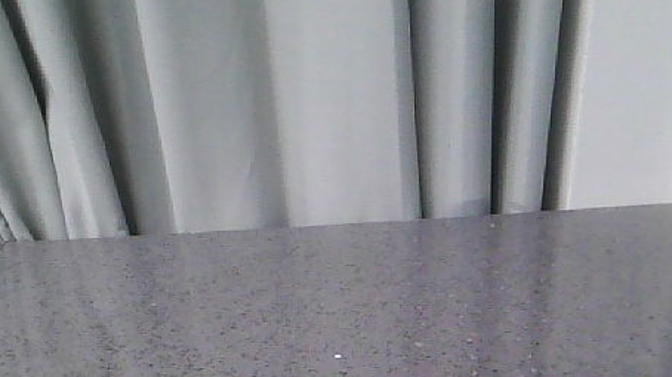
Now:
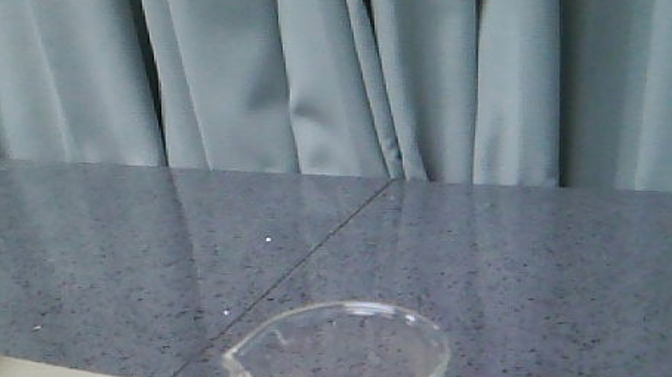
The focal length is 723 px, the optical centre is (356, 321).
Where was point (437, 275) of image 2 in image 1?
[32, 318]
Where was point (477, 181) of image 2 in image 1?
[71, 236]
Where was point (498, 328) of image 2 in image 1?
[67, 349]
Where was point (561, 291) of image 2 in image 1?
[111, 317]
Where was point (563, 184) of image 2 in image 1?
[134, 232]
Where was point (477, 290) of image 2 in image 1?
[58, 325]
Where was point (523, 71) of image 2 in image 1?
[83, 163]
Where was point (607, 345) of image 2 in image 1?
[129, 347]
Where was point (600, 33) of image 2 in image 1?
[130, 134]
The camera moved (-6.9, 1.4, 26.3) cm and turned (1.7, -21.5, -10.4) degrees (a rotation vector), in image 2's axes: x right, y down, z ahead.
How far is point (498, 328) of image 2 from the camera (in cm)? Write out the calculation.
Match in image 1: (67, 349)
Lens distortion: small
Corrected for the turn = (67, 349) rotated by (-1.7, 21.5, 10.4) degrees = (349, 343)
Parallax in x = 349 - 498 = -149 px
Pixels from centre = 349 - 356 = -7 px
Depth = (focal length * move right - pixels from centre * move ahead) / parallax = (723 * (-6.9) - (-7) * 26.3) / (-149) = (-4988.7 - (-184.1)) / (-149) = -4804.6 / (-149) = 32.2 cm
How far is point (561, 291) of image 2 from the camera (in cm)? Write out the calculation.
Match in image 1: (111, 317)
Lens distortion: small
Corrected for the turn = (111, 317) rotated by (-1.7, 21.5, 10.4) degrees = (392, 320)
Parallax in x = 392 - 561 = -169 px
Pixels from centre = 392 - 356 = 36 px
Depth = (focal length * move right - pixels from centre * move ahead) / parallax = (723 * (-6.9) - 36 * 26.3) / (-169) = (-4988.7 - 946.8) / (-169) = -5935.5 / (-169) = 35.1 cm
